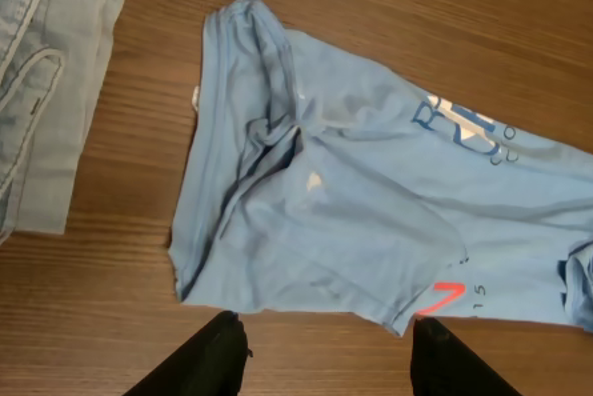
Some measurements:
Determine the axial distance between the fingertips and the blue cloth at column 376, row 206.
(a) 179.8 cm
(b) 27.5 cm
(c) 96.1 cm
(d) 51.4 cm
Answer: (b) 27.5 cm
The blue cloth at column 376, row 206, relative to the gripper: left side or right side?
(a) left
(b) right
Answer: (b) right
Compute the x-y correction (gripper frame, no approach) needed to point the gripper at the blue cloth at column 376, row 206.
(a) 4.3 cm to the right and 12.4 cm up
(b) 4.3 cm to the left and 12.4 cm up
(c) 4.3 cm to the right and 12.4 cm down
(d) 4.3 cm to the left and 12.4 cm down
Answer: (c) 4.3 cm to the right and 12.4 cm down
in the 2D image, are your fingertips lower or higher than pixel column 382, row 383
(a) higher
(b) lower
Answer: (a) higher
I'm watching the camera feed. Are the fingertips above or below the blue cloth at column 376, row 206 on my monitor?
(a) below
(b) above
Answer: (a) below
